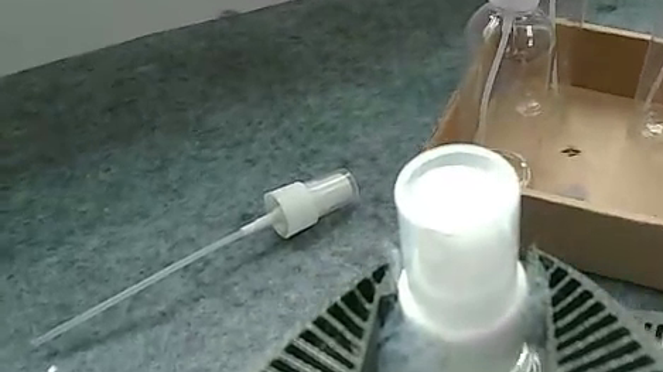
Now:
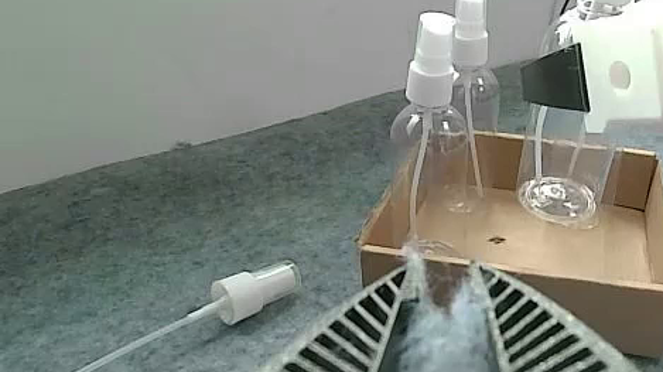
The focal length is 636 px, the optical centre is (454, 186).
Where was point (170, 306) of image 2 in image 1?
[223, 210]
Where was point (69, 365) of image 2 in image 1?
[124, 273]
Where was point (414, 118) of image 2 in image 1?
[494, 21]
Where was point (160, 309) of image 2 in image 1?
[213, 213]
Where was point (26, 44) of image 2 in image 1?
out of view
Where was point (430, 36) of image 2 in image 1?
out of view
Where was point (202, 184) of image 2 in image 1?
[252, 64]
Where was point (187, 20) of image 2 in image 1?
out of view
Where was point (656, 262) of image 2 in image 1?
out of view
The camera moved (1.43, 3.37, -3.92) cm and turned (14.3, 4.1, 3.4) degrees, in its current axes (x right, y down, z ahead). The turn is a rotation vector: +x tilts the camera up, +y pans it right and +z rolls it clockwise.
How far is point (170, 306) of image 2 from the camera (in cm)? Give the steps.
Same point in image 1: (223, 210)
Lens distortion: small
With the camera's turn undone = (223, 210) rotated by (-14.3, -4.1, -3.4) degrees = (165, 394)
Disparity in y = 394 - 306 = 88 px
Pixels from centre = 394 - 186 = 208 px
Depth = (focal length * move down - pixels from centre * move ahead) / disparity = (636 * 3.37 - 208 * (-3.92)) / 88 = (2143.32 - (-815.36)) / 88 = 2958.68 / 88 = 33.6 cm
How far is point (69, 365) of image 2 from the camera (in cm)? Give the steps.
Same point in image 1: (124, 273)
Lens distortion: small
With the camera's turn undone = (124, 273) rotated by (-14.3, -4.1, -3.4) degrees = (47, 476)
Disparity in y = 476 - 365 = 111 px
Pixels from centre = 476 - 186 = 290 px
Depth = (focal length * move down - pixels from centre * move ahead) / disparity = (636 * 3.37 - 290 * (-3.92)) / 111 = (2143.32 - (-1136.8)) / 111 = 3280.12 / 111 = 29.6 cm
